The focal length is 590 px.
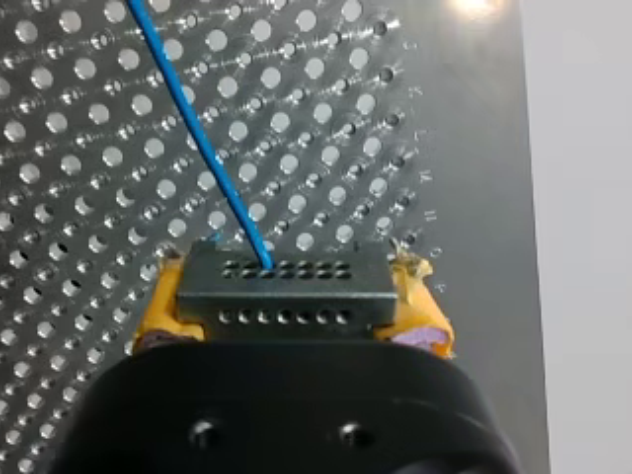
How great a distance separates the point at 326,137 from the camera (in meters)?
0.276

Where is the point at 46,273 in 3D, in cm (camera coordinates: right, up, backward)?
(-13.5, -1.8, -29.0)

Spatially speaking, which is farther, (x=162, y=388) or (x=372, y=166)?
(x=372, y=166)

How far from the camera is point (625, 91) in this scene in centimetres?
29.1

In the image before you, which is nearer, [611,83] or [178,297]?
[178,297]

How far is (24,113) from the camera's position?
0.264 m

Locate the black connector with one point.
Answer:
[283, 269]

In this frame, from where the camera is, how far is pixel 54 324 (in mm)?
298

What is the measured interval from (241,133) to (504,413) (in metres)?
0.210

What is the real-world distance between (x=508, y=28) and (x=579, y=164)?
80mm

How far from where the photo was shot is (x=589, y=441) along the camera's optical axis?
359 mm

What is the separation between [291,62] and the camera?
0.264m

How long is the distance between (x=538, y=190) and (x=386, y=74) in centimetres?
10.0

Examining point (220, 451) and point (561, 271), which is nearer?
point (220, 451)

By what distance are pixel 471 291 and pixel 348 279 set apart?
0.200 meters

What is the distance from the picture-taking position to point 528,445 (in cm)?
34.2

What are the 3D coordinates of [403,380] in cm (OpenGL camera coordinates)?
(1.2, -2.0, -8.2)

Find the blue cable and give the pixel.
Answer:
(194, 133)

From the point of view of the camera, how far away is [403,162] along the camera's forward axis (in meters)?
0.283
